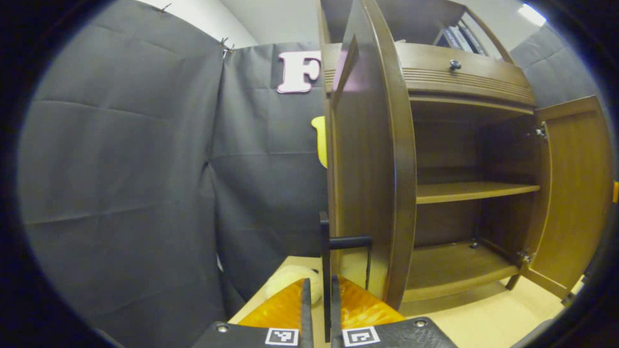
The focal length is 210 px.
Question: So how much further back is point (294, 65) than point (355, 321), then, in inches? Answer in JSON.
Answer: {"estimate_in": 39.7}

Question: Please determine how far apart point (355, 321) and point (192, 101) are. [inches] Answer in JSON.
Answer: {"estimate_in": 44.1}

Question: Distance between point (169, 212) and point (294, 65) please
[inches] Answer in JSON.
Answer: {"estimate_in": 44.3}

Question: does point (225, 70) exceed 80 inches in distance from the camera
Answer in JSON.
Answer: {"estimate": false}

Question: What's the extra depth of point (169, 212) beyond point (453, 270), in inches? Answer in JSON.
Answer: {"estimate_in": 9.1}

Question: what is distance of point (192, 101) to the camera
[inches] Answer in JSON.
Answer: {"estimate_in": 33.6}

